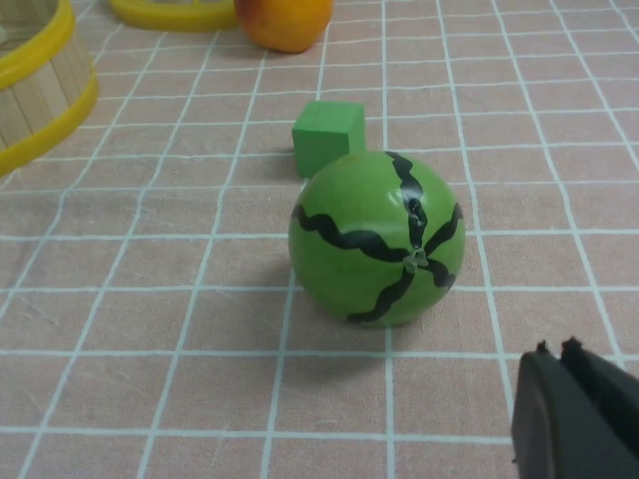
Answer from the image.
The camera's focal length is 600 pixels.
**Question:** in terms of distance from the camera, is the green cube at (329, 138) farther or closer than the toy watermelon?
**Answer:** farther

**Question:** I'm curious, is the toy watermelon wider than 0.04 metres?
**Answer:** yes

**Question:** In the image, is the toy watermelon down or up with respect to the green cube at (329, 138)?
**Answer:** down

